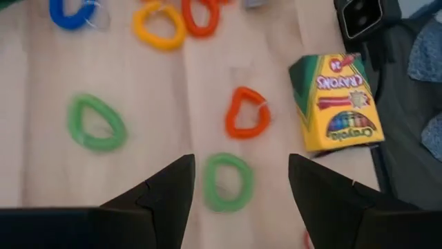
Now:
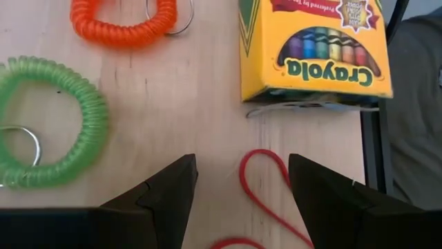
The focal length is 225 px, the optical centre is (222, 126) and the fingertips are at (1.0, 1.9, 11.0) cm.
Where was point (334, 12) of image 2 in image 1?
[348, 102]
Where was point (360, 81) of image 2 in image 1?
[366, 135]
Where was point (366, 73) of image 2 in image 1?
[368, 130]
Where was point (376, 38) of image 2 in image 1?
[371, 109]
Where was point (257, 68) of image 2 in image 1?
[316, 139]
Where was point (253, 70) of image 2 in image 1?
[314, 140]
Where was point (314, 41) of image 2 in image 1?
[341, 119]
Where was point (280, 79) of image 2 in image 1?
[329, 143]
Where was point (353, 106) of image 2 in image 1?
[365, 145]
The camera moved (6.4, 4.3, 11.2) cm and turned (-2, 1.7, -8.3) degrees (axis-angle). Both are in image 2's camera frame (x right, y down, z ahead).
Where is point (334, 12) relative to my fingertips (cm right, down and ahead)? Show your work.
In image 1: (348, 102)
Lens distortion: small
With the camera's turn undone = (348, 102) rotated by (2, -1.7, 8.3) degrees = (342, 112)
Parallax in y = 112 - 12 = 100 px
Pixels from centre = 112 - 126 = -14 px
Depth = (focal length * move down - pixels from centre * move ahead) / parallax = (225 * 4.3 - (-14) * 11.2) / 100 = (967.5 - (-156.8)) / 100 = 1124.3 / 100 = 11.2 cm
Right of the camera = (x - centre x) * depth / focal length = (334 - 222) * 11.2 / 225 = 5.6 cm
Down from the camera = (y - centre y) * depth / focal length = (12 - 126) * 11.2 / 225 = -5.7 cm
From the fingertips = (right, down, depth) - fingertips = (5.6, -5.7, 11.2) - (1.0, 1.9, 11.0) = (4.6, -7.6, 0.2) cm
Would closing now pinch that exact spot? no
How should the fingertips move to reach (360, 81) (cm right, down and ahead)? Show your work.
In image 1: (366, 135)
Lens distortion: small
With the camera's turn undone = (366, 135) rotated by (2, -1.7, 8.3) degrees = (354, 147)
Parallax in y = 147 - 81 = 66 px
Pixels from centre = 147 - 126 = 21 px
Depth = (focal length * move down - pixels from centre * move ahead) / parallax = (225 * 4.3 - 21 * 11.2) / 66 = (967.5 - 235.2) / 66 = 732.3 / 66 = 11.1 cm
Right of the camera = (x - centre x) * depth / focal length = (360 - 222) * 11.1 / 225 = 6.8 cm
Down from the camera = (y - centre y) * depth / focal length = (81 - 126) * 11.1 / 225 = -2.2 cm
From the fingertips = (right, down, depth) - fingertips = (6.8, -2.2, 11.1) - (1.0, 1.9, 11.0) = (5.8, -4.1, 0.1) cm
Would closing now pinch that exact spot? no
